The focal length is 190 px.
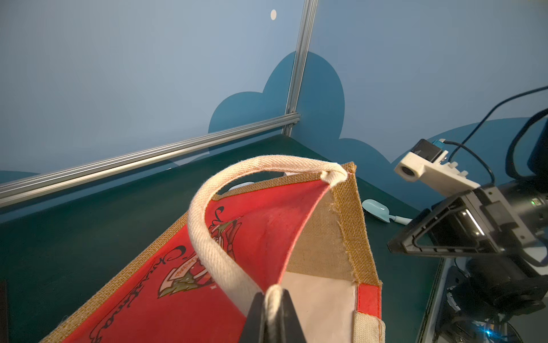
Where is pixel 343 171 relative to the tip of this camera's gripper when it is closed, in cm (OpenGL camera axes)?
(6.3, 6.1, -7.1)

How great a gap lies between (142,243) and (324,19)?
0.829 m

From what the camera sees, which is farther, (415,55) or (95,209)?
(415,55)

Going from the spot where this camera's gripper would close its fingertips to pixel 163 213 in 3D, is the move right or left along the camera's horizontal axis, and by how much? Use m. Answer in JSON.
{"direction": "left", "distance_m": 0.260}

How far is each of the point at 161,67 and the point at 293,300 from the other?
0.568 m

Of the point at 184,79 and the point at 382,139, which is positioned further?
the point at 382,139

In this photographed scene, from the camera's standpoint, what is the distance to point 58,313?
30.0 centimetres

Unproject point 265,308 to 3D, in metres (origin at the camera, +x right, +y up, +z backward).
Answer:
(-0.002, -0.048, -0.080)

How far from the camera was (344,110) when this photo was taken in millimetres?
704

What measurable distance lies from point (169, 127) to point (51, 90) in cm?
23.2

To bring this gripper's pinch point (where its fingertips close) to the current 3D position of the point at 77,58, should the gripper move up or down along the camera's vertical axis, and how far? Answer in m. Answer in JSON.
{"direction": "up", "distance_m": 0.287}

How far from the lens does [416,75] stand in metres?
0.539

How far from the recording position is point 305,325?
0.225 meters

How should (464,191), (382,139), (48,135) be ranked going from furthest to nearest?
(382,139) → (48,135) → (464,191)

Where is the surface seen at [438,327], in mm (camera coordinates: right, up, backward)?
(324, -254, -366)

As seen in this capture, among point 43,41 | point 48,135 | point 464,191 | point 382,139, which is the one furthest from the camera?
point 382,139

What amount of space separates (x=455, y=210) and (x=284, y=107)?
28.65 inches

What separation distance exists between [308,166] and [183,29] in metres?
0.532

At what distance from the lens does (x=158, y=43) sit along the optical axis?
1.499 feet

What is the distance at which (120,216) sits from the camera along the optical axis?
1.445 ft

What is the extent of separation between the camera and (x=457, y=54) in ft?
1.562

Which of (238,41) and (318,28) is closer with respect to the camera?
(238,41)

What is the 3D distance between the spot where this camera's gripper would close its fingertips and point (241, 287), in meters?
0.017

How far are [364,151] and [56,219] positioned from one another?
876mm

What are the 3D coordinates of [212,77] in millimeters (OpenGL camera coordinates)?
(-177, 303, -581)

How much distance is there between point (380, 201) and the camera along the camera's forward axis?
2.096 ft

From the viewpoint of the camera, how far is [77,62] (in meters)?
0.384
